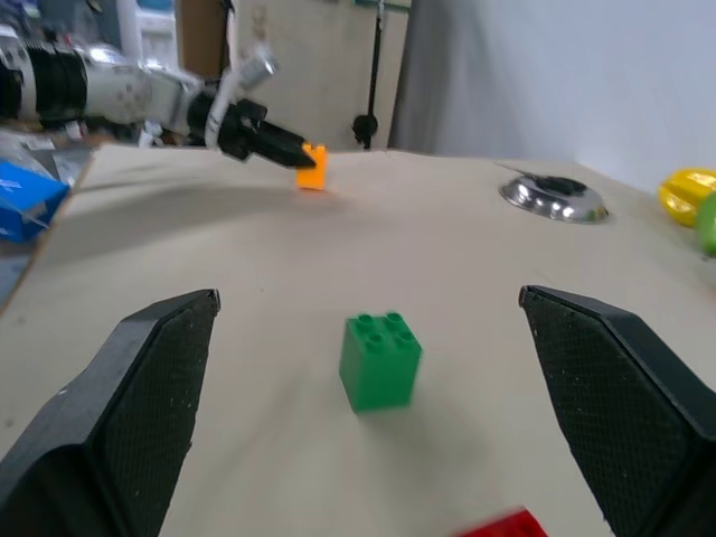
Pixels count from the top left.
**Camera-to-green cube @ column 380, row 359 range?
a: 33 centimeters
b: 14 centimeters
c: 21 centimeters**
c

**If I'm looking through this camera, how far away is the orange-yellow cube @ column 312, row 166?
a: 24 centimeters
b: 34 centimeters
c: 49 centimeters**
c

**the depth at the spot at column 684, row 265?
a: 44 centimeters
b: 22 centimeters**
a

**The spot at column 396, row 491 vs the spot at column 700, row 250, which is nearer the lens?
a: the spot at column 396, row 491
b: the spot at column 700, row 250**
a

